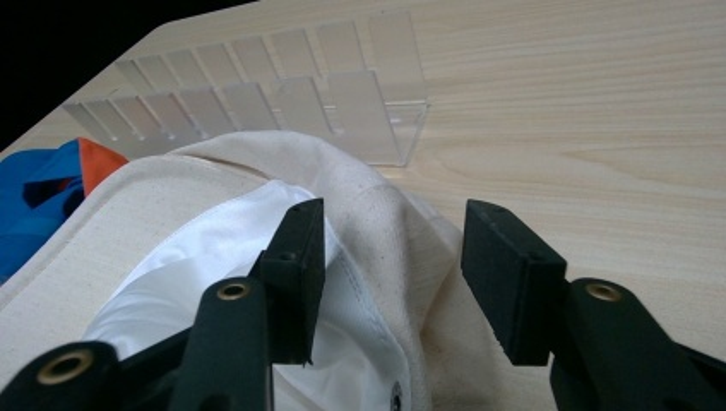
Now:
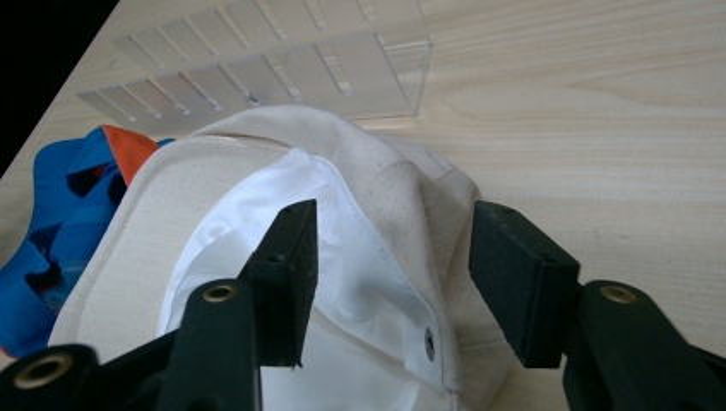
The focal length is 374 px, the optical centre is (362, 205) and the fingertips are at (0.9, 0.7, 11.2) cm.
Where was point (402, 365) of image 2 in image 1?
out of view
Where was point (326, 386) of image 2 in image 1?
out of view
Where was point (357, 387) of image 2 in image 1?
out of view
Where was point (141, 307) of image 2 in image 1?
[56, 336]
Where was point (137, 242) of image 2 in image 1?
[77, 260]
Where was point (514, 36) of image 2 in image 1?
[510, 105]
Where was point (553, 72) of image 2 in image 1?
[548, 141]
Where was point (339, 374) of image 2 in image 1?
out of view
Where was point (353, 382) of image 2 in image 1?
out of view
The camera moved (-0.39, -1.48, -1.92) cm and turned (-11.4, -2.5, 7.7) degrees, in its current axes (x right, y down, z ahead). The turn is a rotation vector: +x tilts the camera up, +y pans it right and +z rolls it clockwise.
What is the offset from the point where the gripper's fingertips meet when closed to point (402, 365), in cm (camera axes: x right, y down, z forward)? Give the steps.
Same point in image 1: out of view, so can't triangulate
Depth ≈ 13.7 cm
Right of the camera = (x − centre x) × depth / focal length = (402 − 362) × 13.7 / 374 = 1.5 cm
Down from the camera = (y − centre y) × depth / focal length = (365 − 205) × 13.7 / 374 = 5.9 cm
From the fingertips = (right, down, depth) − fingertips = (1.5, 5.9, 13.7) − (0.9, 0.7, 11.2) = (0.6, 5.2, 2.5) cm
Between the fingers? no
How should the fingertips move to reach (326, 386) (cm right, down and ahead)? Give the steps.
Same point in image 1: out of view, so can't triangulate
Depth ≈ 14.1 cm
Right of the camera = (x − centre x) × depth / focal length = (326 − 362) × 14.1 / 374 = -1.4 cm
Down from the camera = (y − centre y) × depth / focal length = (386 − 205) × 14.1 / 374 = 6.8 cm
From the fingertips = (right, down, depth) − fingertips = (-1.4, 6.8, 14.1) − (0.9, 0.7, 11.2) = (-2.3, 6.1, 2.9) cm
Between the fingers? no
